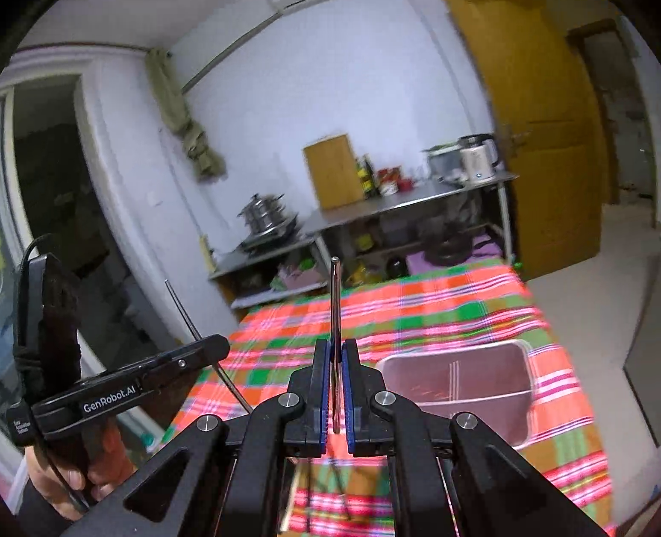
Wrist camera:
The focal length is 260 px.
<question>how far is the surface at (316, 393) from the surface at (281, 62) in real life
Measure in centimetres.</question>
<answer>190.0</answer>
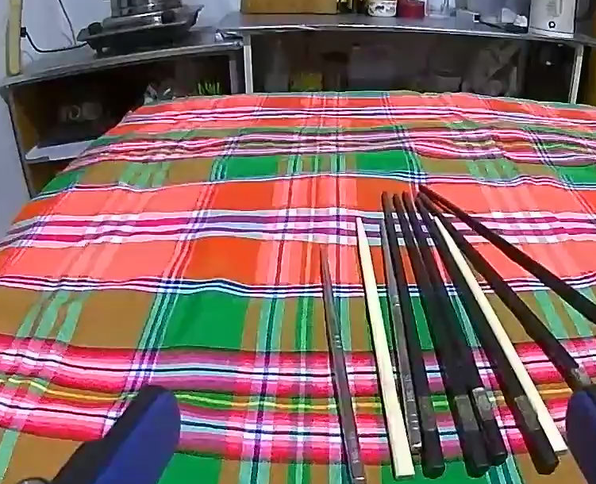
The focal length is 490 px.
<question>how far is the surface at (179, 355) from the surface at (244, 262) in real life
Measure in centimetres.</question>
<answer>8.1</answer>
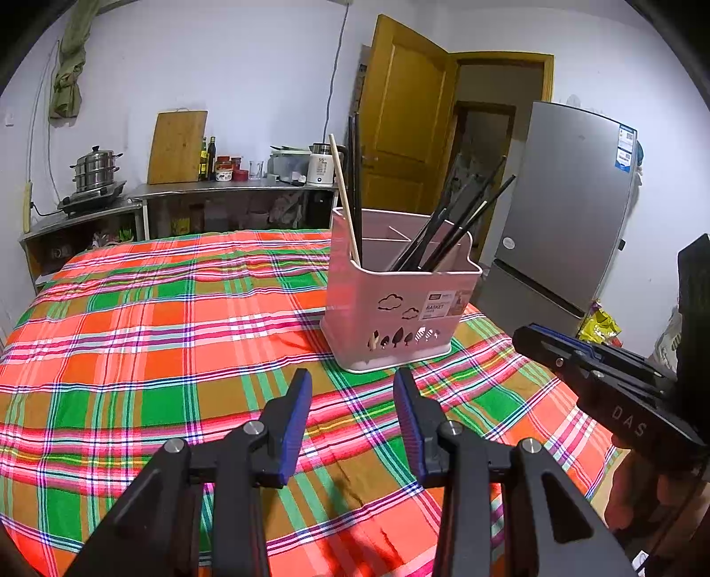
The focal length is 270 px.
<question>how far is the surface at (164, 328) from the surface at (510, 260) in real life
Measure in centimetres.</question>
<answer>118.5</answer>
